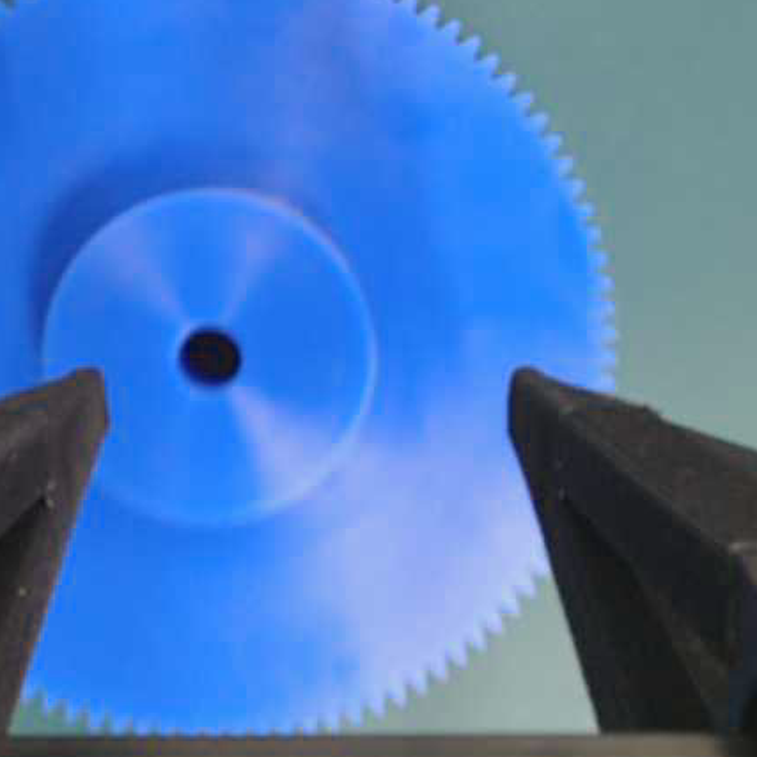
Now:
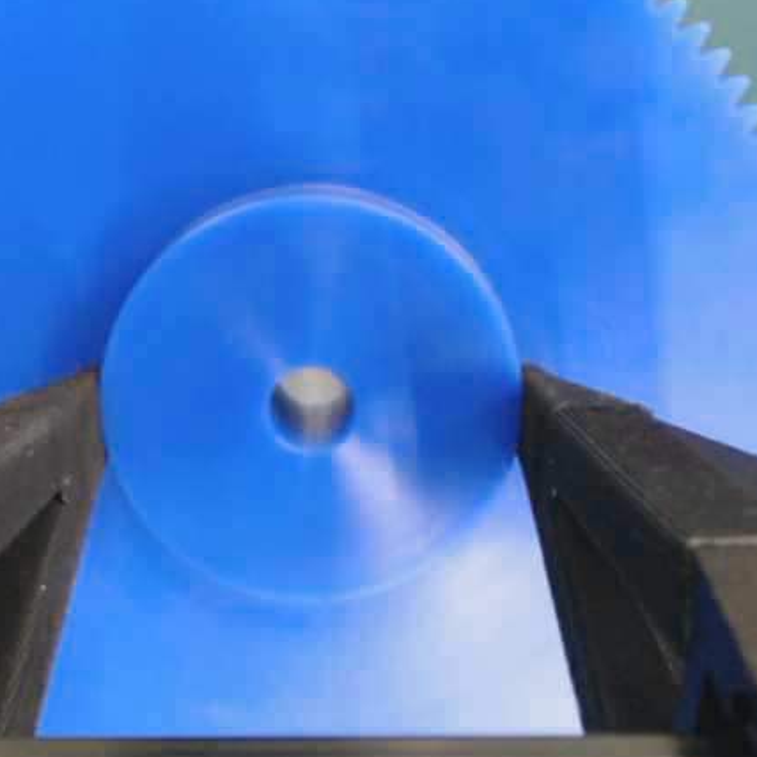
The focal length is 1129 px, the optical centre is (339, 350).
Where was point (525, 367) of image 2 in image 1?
moved
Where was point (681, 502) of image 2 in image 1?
on the gripper
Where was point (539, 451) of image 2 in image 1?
on the gripper
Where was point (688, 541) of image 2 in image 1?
on the gripper
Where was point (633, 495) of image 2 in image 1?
on the gripper
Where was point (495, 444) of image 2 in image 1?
moved
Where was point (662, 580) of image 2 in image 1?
on the gripper
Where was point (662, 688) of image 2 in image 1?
on the gripper
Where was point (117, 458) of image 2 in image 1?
moved
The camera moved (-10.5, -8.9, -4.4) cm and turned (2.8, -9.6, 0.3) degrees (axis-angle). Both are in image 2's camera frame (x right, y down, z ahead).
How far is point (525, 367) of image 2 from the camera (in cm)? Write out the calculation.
Same point in image 1: it moved, so can't triangulate
Depth ≈ 15.8 cm
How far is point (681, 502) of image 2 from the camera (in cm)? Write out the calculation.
Same point in image 1: it moves with the camera, so can't triangulate
Depth ≈ 10.5 cm
